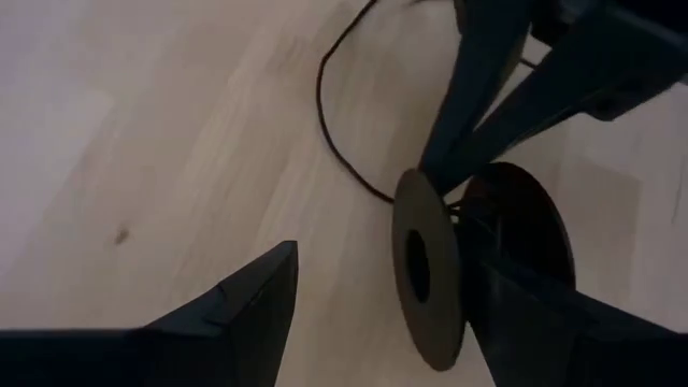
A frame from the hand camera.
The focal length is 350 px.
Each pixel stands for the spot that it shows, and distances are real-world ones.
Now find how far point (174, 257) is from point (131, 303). 0.024 meters
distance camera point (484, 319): 0.088 meters
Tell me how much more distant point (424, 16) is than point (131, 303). 0.049 meters
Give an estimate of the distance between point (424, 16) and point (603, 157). 0.120 meters
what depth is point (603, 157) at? 0.178 meters
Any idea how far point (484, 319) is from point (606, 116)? 0.087 meters
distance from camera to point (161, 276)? 0.144 meters
